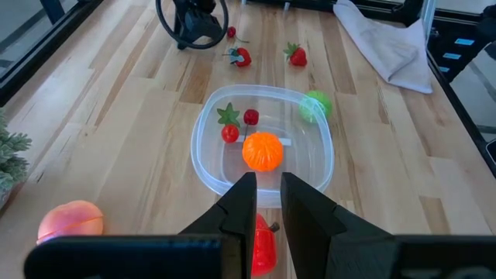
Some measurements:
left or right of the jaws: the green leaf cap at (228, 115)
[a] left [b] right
[a] left
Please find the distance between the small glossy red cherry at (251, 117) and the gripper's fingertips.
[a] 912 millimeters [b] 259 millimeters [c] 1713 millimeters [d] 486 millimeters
[b] 259 millimeters
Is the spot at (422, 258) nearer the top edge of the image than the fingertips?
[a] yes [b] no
[b] no
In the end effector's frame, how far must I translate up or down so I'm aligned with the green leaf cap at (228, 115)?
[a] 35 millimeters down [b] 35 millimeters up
[a] 35 millimeters down
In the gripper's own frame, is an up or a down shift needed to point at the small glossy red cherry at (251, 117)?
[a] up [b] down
[b] down
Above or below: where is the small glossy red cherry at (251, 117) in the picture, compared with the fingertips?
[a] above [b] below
[a] above
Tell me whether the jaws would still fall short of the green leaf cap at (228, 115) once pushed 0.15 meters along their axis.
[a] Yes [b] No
[a] Yes
